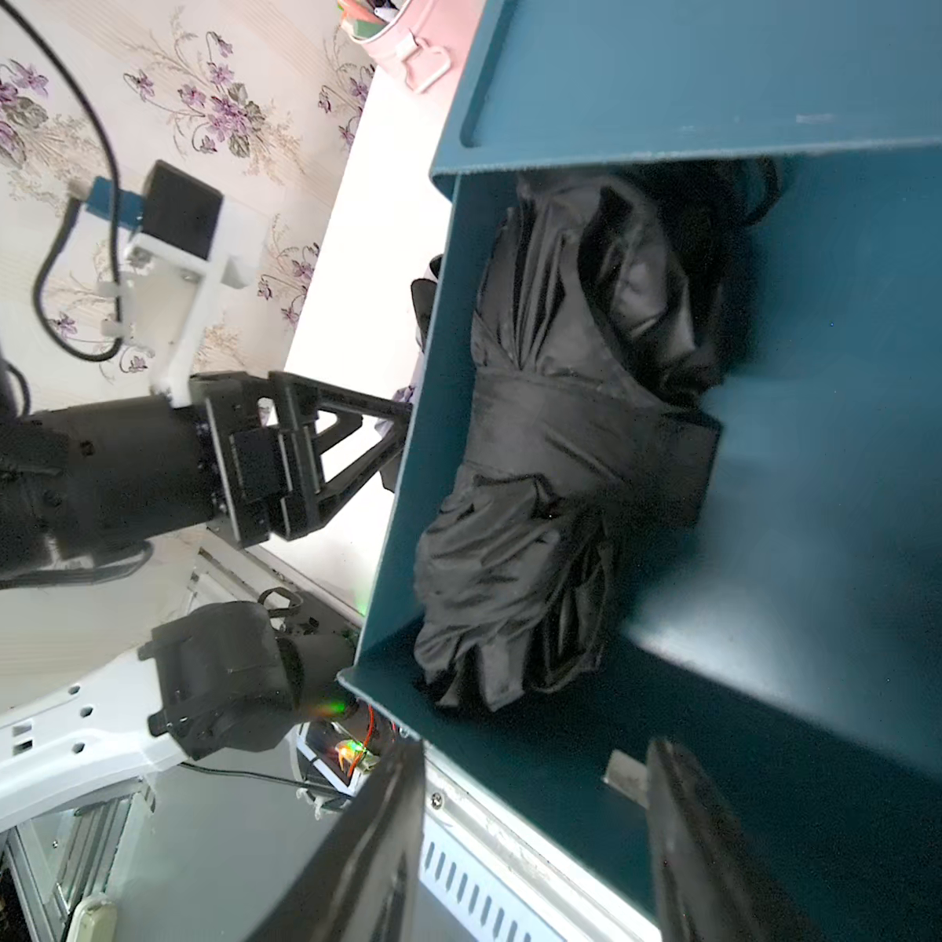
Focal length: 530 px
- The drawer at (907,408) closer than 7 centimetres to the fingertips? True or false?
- False.
